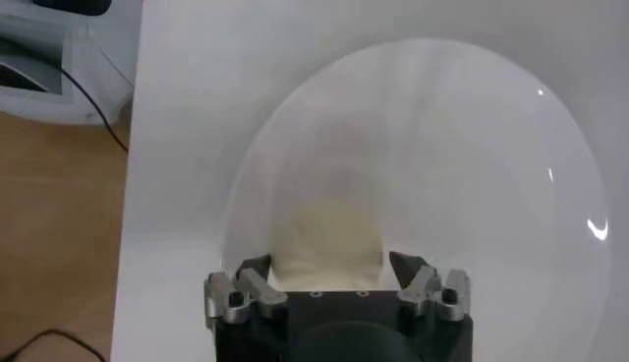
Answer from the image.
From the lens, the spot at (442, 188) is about 25.9 cm away.
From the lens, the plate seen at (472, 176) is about 26.2 cm away.
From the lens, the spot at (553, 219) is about 27.4 cm away.
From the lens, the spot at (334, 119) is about 23.6 cm away.
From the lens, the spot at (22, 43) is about 67.2 cm away.
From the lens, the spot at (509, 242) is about 27.2 cm away.
